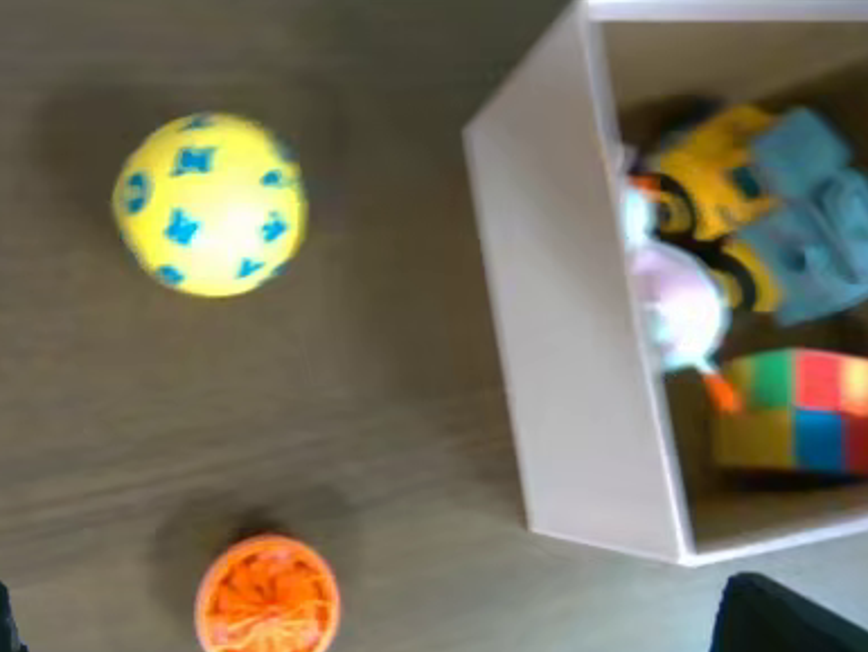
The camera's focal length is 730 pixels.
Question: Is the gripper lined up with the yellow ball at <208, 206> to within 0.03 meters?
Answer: No.

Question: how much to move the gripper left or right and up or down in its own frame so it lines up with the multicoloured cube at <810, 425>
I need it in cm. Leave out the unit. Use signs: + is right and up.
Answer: (18.0, -8.5)

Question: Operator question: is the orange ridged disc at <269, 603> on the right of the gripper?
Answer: No.

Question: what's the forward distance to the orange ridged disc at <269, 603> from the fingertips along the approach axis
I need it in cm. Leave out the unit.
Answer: 12.8

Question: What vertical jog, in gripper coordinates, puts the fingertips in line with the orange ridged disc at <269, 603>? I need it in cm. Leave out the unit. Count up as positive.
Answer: -12.4

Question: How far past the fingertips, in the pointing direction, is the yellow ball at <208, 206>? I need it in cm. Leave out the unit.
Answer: 17.0

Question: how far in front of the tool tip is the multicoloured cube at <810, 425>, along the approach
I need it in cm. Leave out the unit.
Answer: 18.7

